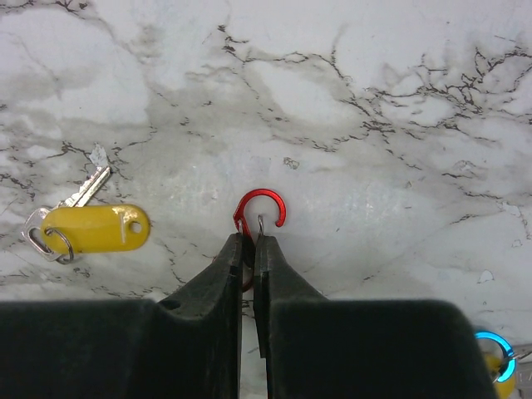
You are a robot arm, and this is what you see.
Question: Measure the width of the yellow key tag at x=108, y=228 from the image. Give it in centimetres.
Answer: 2.2 centimetres

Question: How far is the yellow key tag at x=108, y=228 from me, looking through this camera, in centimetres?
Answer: 15.1 centimetres

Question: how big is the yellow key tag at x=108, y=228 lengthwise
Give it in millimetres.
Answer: 50 millimetres

